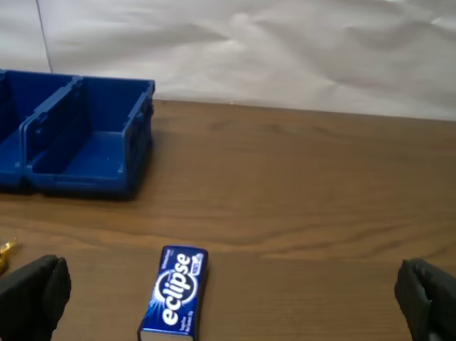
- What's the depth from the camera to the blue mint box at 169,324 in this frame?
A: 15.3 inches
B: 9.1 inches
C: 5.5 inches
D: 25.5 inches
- B: 9.1 inches
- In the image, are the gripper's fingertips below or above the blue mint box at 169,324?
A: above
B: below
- A: above
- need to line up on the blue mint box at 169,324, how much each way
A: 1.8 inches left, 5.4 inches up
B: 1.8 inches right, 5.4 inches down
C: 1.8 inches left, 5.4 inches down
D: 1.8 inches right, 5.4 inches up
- C: 1.8 inches left, 5.4 inches down
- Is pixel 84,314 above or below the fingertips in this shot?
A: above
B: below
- B: below
